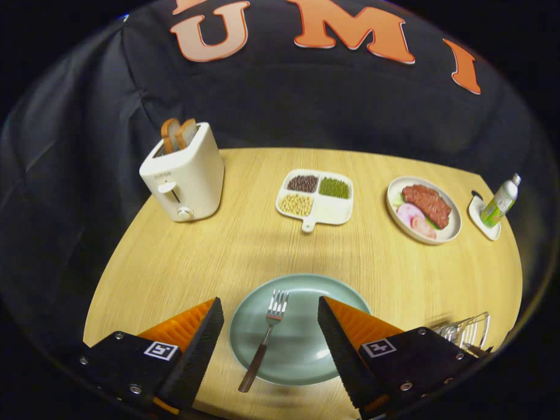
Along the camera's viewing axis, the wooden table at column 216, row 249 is thirty-six centimetres out.
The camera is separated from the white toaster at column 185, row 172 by thirty centimetres.
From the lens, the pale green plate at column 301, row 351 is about twenty-one centimetres away.
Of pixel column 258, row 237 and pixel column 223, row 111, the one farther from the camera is pixel column 223, row 111.
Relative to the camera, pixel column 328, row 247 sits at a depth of thirty-four centimetres.
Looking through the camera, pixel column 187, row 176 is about thirty-one centimetres away.
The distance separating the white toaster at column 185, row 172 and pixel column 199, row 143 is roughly eight centimetres.
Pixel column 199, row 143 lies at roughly thirty-three centimetres from the camera.
